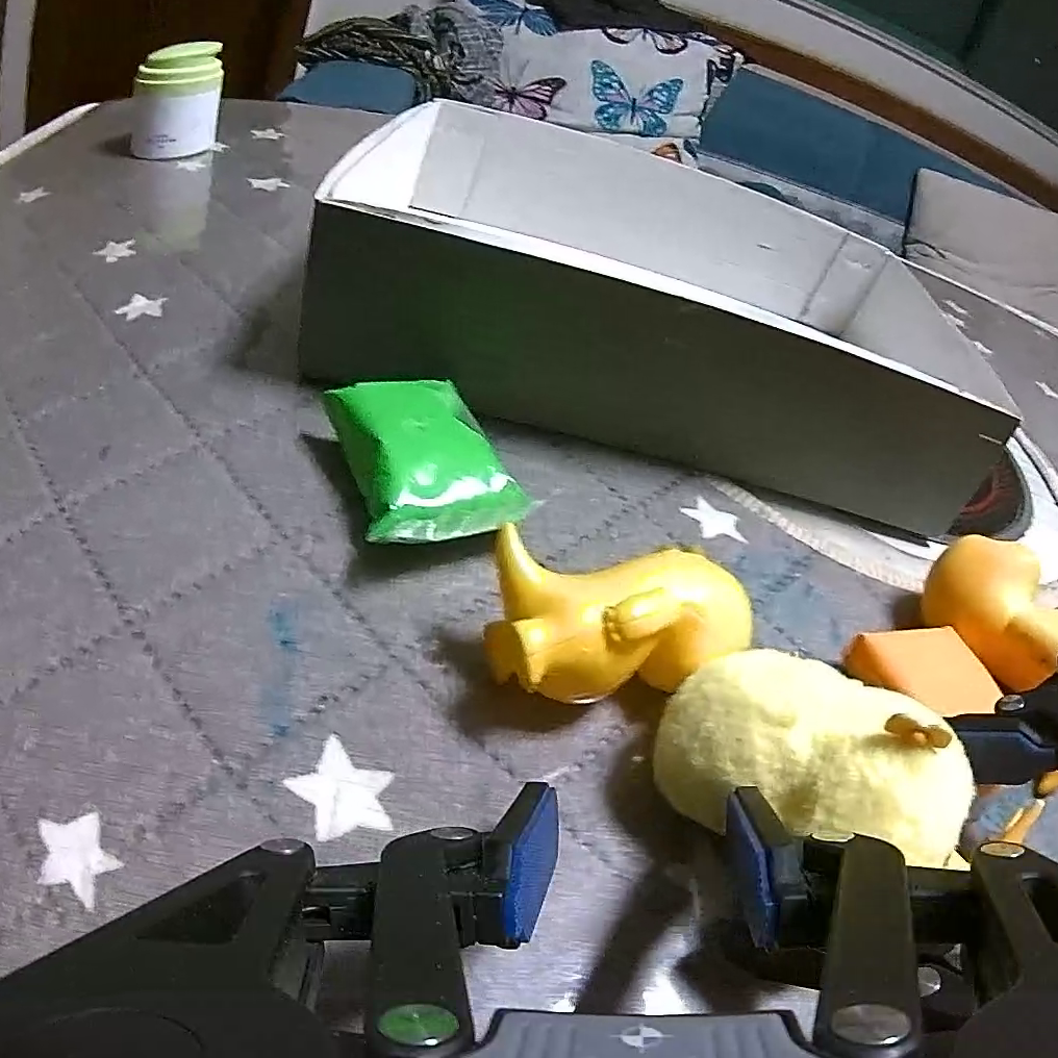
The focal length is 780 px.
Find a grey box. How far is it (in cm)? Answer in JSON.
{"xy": [639, 332], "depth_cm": 24.9}
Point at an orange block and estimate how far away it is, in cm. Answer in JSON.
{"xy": [922, 663], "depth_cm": 23.5}
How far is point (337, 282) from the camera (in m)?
0.229
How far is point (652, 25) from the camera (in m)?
1.345
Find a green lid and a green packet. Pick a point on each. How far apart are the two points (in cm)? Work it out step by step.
Green lid: at (181, 57), depth ≈ 32.6 cm
Green packet: at (421, 462), depth ≈ 21.3 cm
Gap across the image ≈ 38.4 cm
Depth gap = 32.6 - 21.3 = 11.3 cm
Total distance = sqrt(gap across the image^2 + depth gap^2) = sqrt(38.4^2 + 11.3^2) = 40.0 cm
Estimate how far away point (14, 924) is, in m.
0.113
